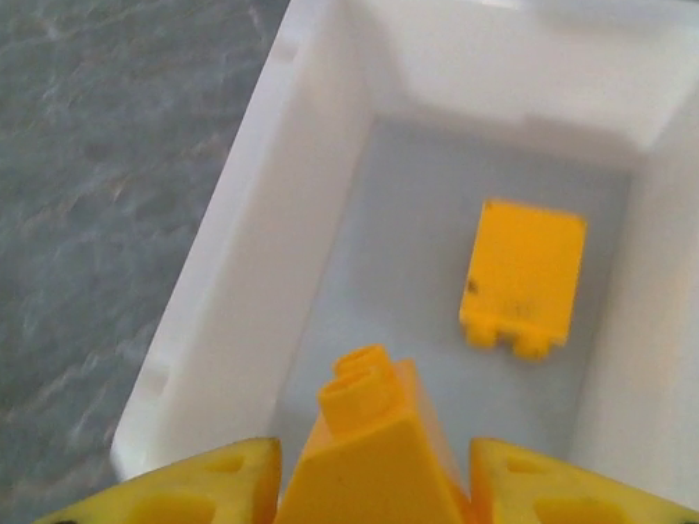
What depth does the camera see the yellow brick at (378, 523) at?
Answer:
About 6.7 cm
what's the real distance the tray at (225, 280) to the gripped brick at (371, 419)
Answer:
About 7.0 cm
hey which is further back, the point at (120, 451) or the lone brick at (524, 277)
Answer:
The lone brick at (524, 277)
